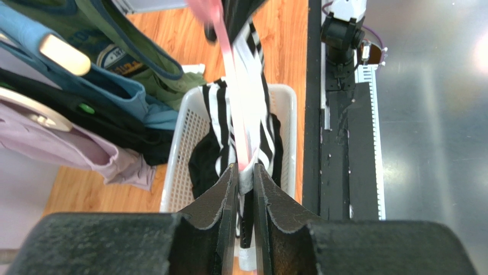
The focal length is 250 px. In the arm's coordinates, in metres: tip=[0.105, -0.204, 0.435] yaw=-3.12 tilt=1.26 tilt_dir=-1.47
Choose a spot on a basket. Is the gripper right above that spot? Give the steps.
Basket: pixel (178, 166)
Going straight down, the gripper lands at: (246, 171)
Gap right in the image ≈ -0.237 m
Gap up in the image ≈ 0.108 m
Image right, in the arm's axes = (cos(yaw), sin(yaw)) = (cos(-3.12), sin(-3.12)) = (-1.000, -0.022)
Image up, in the arm's axes = (-sin(yaw), cos(yaw)) = (0.022, -1.000)
Move = gap right × image right + gap up × image up = -0.237 × (-1.000, -0.022) + 0.108 × (0.022, -1.000) = (0.239, -0.103) m
Target = tip + move = (0.105, -0.204) + (0.239, -0.103) = (0.344, -0.307) m
Distance to move = √(0.239² + (-0.103)²) = 0.260 m
Lined up (within 0.02 m)? 0.260 ≥ 0.02, so no
